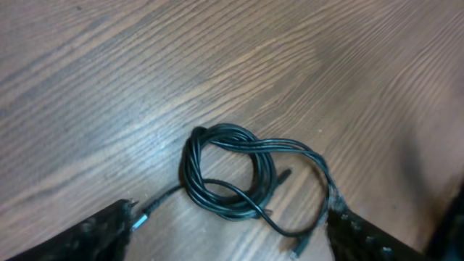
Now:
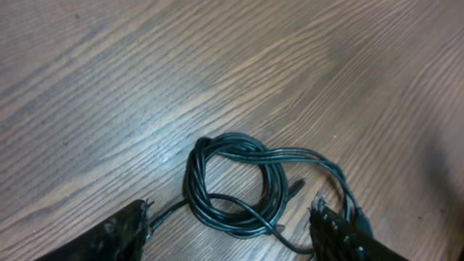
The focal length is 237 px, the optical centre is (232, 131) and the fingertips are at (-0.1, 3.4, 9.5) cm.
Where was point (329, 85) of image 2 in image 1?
[316, 83]
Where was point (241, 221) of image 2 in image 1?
[234, 204]
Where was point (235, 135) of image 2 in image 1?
[228, 125]
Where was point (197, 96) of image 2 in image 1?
[193, 89]
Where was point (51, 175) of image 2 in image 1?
[52, 158]
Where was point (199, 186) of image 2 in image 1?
[195, 171]
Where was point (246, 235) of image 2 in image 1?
[237, 218]
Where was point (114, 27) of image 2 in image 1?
[114, 20]
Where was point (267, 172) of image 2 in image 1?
[258, 160]
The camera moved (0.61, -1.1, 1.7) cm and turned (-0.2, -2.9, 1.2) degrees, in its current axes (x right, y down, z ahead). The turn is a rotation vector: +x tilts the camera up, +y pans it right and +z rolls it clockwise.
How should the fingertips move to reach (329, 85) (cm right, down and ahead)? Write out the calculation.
In image 1: (316, 83)
Lens distortion: small
Without the rotation = (316, 83) rotated by (0.2, 2.9, -1.2) degrees = (329, 79)
Disparity in y = 79 - 85 = -6 px, too small to triangulate
Estimated depth ≈ 31.2 cm
Right of the camera = (x - centre x) · depth / focal length = (329 - 232) · 31.2 / 237 = 12.8 cm
Down from the camera = (y - centre y) · depth / focal length = (85 - 131) · 31.2 / 237 = -6.1 cm
From the fingertips = (right, down, depth) - fingertips = (12.8, -6.1, 31.2) - (-0.1, 3.4, 9.5) = (12.9, -9.5, 21.7) cm
If I closed now, would that point be between the fingertips? no
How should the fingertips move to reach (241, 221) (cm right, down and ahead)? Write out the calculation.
In image 1: (234, 204)
Lens distortion: small
Without the rotation = (234, 204) rotated by (0.2, 2.9, -1.2) degrees = (248, 203)
Disparity in y = 203 - 221 = -18 px
Pixels from centre = 203 - 131 = 72 px
Depth = (focal length · move down - pixels from centre · move ahead) / disparity = (237 · (-1.1) - 72 · 1.7) / (-18) = (-260.7 - 122.4) / (-18) = -383.1 / (-18) = 21.3 cm
Right of the camera = (x - centre x) · depth / focal length = (241 - 232) · 21.3 / 237 = 0.8 cm
Down from the camera = (y - centre y) · depth / focal length = (221 - 131) · 21.3 / 237 = 8.1 cm
From the fingertips = (right, down, depth) - fingertips = (0.8, 8.1, 21.3) - (-0.1, 3.4, 9.5) = (0.9, 4.7, 11.8) cm
If I closed now, would that point be between the fingertips? no
